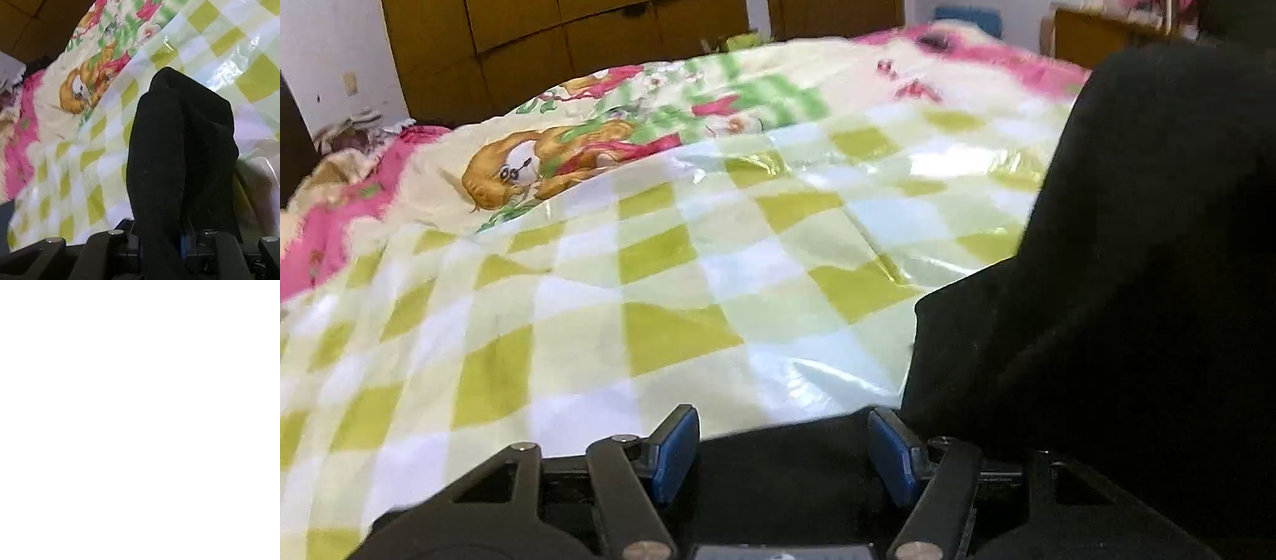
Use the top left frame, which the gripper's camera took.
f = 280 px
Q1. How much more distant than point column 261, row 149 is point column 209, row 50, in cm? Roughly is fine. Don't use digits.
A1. fourteen centimetres

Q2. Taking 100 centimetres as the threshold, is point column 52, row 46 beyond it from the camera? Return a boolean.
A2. true

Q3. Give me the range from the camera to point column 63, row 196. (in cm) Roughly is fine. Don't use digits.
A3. fifty-eight centimetres

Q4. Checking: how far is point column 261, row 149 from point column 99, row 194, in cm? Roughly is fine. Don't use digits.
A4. twenty-eight centimetres

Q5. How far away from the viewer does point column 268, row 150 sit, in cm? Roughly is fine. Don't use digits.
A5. twenty-seven centimetres

